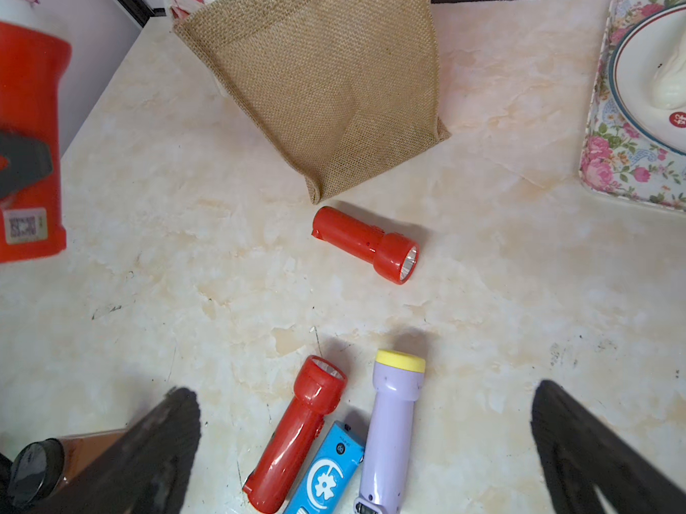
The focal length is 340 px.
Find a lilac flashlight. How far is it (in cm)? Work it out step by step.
Pixel: (399, 369)
Edge pixels: (367, 436), (410, 443)
Span in the image = sqrt((410 - 367)**2 + (443 - 436)**2) = 44 px
True span ~ 3.6 cm
Distance from the camera = focal length * true span / span in the image = 340 * 3.6 / 44 = 27.8 cm
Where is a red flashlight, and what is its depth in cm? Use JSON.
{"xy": [321, 380], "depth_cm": 31.1}
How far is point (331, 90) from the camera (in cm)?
30.7
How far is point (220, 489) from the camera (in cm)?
33.8
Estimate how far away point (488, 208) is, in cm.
37.7
